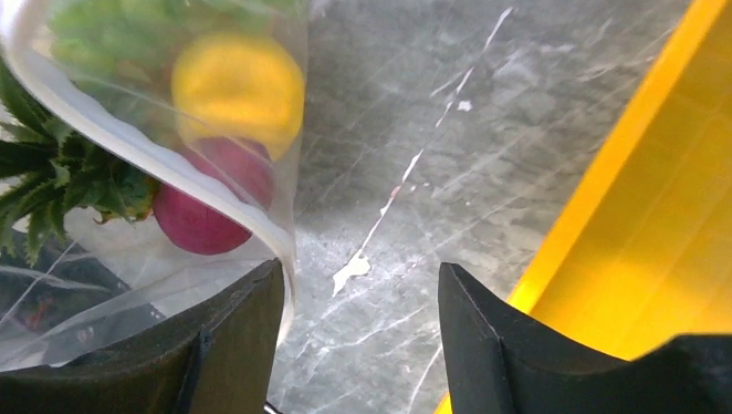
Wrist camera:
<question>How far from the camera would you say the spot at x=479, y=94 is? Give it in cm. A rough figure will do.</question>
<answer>29 cm</answer>
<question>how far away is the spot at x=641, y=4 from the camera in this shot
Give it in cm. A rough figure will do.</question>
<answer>26 cm</answer>
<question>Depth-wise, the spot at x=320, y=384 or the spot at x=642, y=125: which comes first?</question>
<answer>the spot at x=642, y=125</answer>
